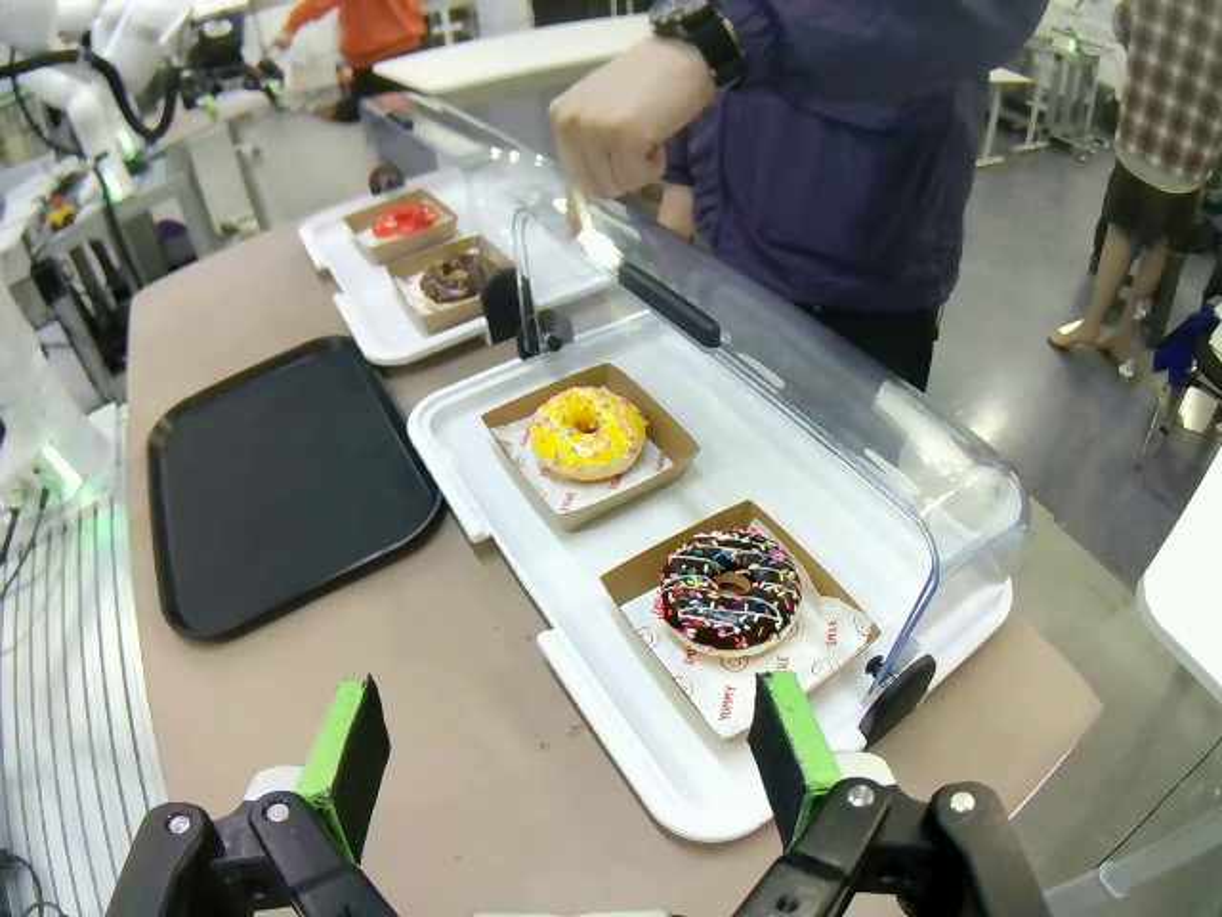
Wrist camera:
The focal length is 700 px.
Say which is nearer to the lens: the yellow-iced sprinkled donut at <587, 430> or the sprinkled chocolate donut at <718, 619>.
Answer:
the sprinkled chocolate donut
Let me know whether the sprinkled chocolate donut at <718, 619> exceeds 4.8 cm in width. Yes or no?
Answer:
yes
narrower than 20 cm, the yellow-iced sprinkled donut at <587, 430>? Yes or no?
Answer:
yes
How far is the black tray at <291, 482> away from the sprinkled chocolate donut at <718, 619>? No need to be exact.
Answer:
approximately 40 cm
